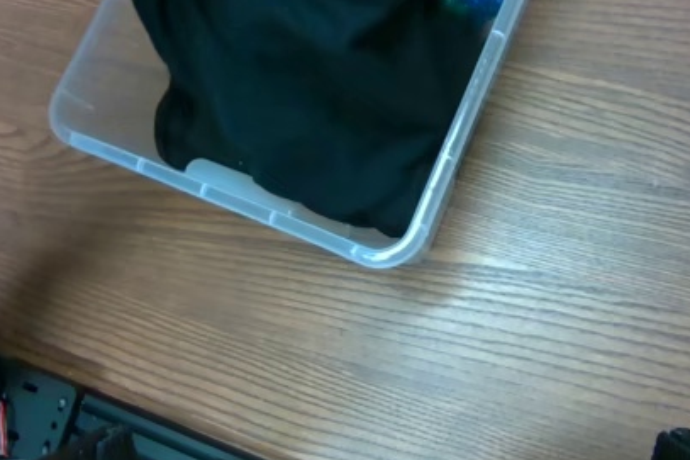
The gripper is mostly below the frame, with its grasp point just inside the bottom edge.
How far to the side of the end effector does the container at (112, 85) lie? 20.7 cm left
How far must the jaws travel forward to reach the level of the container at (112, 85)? 34.3 cm
